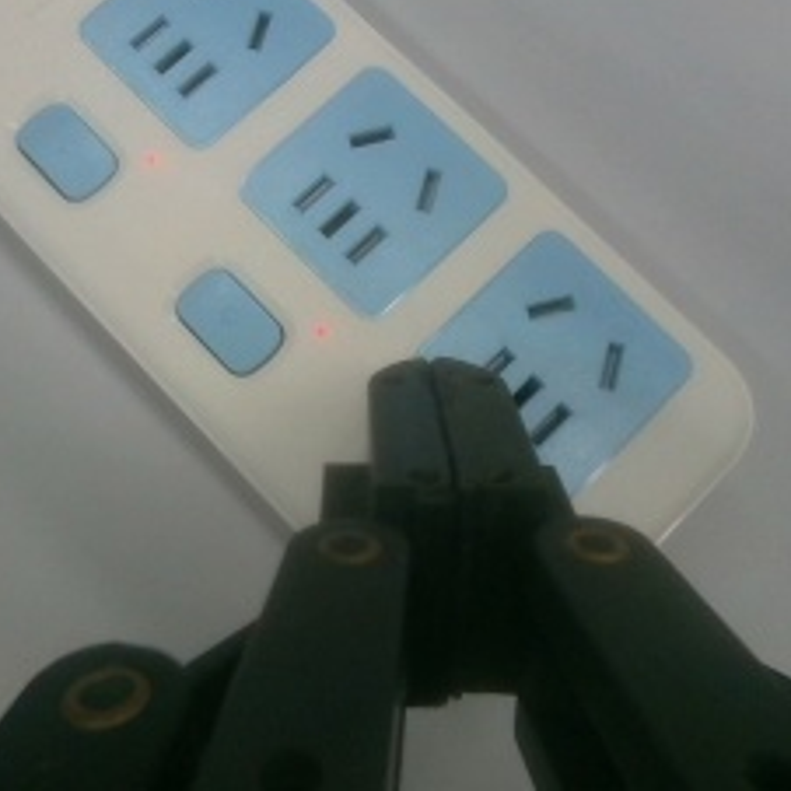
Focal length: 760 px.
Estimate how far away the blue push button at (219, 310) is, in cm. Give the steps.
Physical size ≈ 1.8 cm
Edges: (192, 283), (269, 360)
Size in pixels = √((269 − 192)² + (360 − 283)²) = 109 px
Distance from the camera = focal length × physical size / size in pixels = 760 × 1.8 / 109 = 12.6 cm
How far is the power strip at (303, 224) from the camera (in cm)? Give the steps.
Physical size ≈ 7.1 cm
Edges: (151, 377), (440, 87)
Size in pixels = √((440 − 151)² + (377 − 87)²) = 409 px
Distance from the camera = focal length × physical size / size in pixels = 760 × 7.1 / 409 = 13.2 cm
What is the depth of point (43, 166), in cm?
13.1
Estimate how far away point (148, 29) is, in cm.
13.5
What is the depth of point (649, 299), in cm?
12.9
